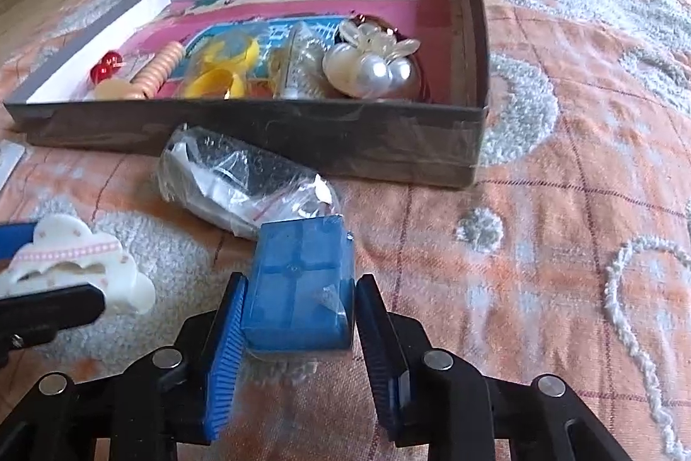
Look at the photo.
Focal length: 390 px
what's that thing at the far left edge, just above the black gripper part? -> it's a white cloud-shaped piece with colored dots and a pink checked ribbon strip across it.
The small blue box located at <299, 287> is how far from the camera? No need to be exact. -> About 11cm
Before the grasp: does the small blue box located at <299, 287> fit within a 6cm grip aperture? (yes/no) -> Yes
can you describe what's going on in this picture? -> a black gripper with two fingers is reaching toward a little blue block-like item on an orange plaid cloth with fuzzy white patterns. behind it there's a crumpled clear plastic packet and an open shallow box holding hair accessories and other small trinkets.
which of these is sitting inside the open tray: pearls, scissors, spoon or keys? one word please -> pearls
